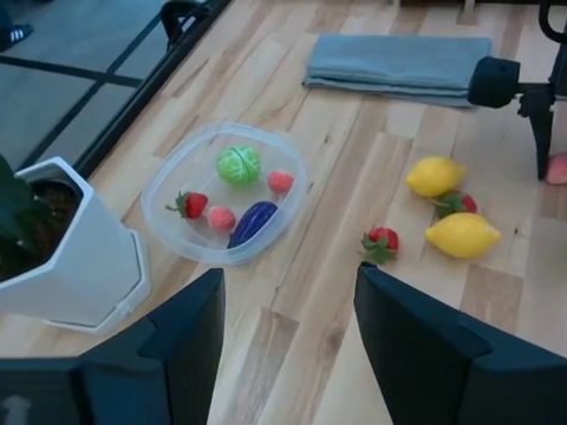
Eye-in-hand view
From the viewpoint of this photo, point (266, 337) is 37.2 centimeters away.
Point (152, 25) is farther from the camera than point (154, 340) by 239.5 centimeters.
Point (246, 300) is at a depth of 39.6 centimeters.
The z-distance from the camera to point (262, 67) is 60.4 centimeters.
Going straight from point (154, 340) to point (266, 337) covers 32.5 centimeters.
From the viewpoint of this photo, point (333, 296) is 38.5 centimeters away.
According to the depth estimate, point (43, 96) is 221.0 centimeters from the camera.
